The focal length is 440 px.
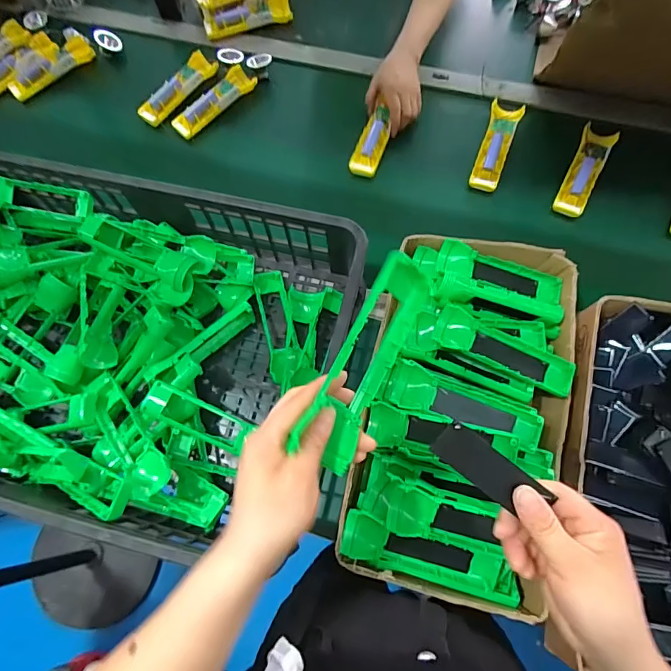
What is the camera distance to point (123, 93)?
2.782 ft

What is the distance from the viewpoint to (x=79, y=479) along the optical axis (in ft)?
1.625

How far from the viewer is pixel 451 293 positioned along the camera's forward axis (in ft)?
1.719

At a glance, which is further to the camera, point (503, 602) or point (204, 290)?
point (204, 290)

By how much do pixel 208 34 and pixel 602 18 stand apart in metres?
0.640

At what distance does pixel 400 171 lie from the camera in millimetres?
713

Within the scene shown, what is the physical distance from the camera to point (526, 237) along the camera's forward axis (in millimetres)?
690

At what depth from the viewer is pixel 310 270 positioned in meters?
0.644

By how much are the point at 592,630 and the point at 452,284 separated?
1.148 ft

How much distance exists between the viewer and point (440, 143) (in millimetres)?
720

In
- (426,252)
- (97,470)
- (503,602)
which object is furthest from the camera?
(426,252)

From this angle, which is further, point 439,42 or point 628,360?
point 439,42

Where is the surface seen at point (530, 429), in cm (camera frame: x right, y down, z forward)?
(21.4, 10.3, 47.5)

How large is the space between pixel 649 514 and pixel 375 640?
33.6 centimetres

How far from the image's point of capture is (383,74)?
2.295 feet

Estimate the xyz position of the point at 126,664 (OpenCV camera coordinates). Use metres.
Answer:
(-0.137, 0.215, 0.282)

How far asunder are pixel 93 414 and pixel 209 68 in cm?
63.0

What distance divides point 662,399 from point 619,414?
51 mm

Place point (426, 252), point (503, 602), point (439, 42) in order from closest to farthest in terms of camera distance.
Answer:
point (503, 602)
point (426, 252)
point (439, 42)

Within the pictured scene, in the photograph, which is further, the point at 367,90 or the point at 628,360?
the point at 367,90

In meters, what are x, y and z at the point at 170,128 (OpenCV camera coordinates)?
(-0.280, -0.350, 0.743)

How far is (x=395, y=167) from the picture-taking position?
0.712m
